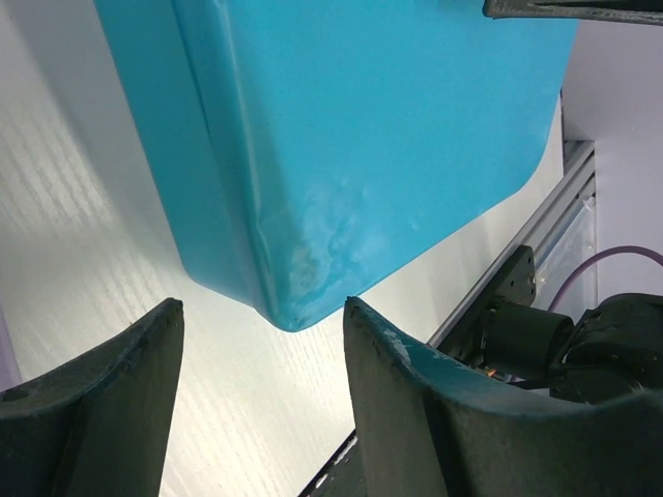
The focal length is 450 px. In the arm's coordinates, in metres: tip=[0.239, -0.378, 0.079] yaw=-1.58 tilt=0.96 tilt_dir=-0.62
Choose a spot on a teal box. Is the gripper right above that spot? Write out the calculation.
Teal box: pixel (342, 118)
Going straight down, the gripper lands at: (252, 302)
Error right in the picture ≈ 0.020 m
Error up in the picture ≈ 0.060 m
Picture right, in the arm's axes = (cos(yaw), sin(yaw)) = (cos(-1.58), sin(-1.58)) = (-0.009, -1.000)
Picture up, in the arm's axes = (-sin(yaw), cos(yaw)) = (1.000, -0.009)
Move = error right × picture right + error up × picture up = 0.020 × (-0.009, -1.000) + 0.060 × (1.000, -0.009) = (0.060, -0.021) m
Target = tip + move = (0.239, -0.378) + (0.060, -0.021) = (0.299, -0.399) m
Length of the move = √(0.060² + (-0.021)²) = 0.064 m
Lined up (within 0.02 m)? 0.064 ≥ 0.02, so no
